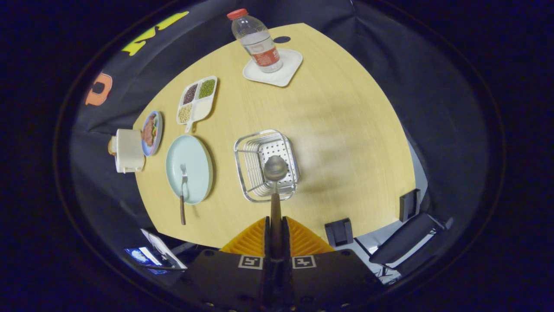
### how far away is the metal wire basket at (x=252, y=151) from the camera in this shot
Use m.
Maybe 0.260 m.

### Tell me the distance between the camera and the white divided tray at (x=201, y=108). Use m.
The depth is 0.317 m.

